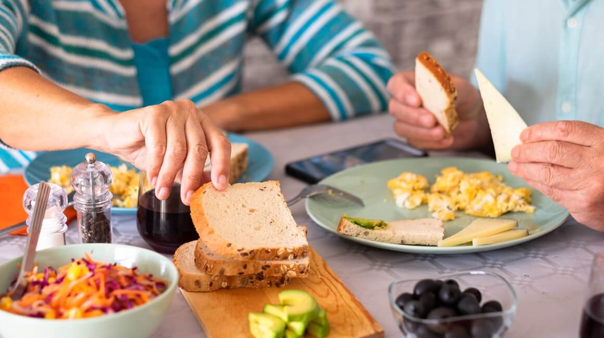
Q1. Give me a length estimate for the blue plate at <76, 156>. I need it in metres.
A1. 0.270

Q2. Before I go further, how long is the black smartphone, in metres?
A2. 0.157

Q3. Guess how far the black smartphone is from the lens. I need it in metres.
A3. 1.095

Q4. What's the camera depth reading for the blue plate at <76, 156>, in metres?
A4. 1.080

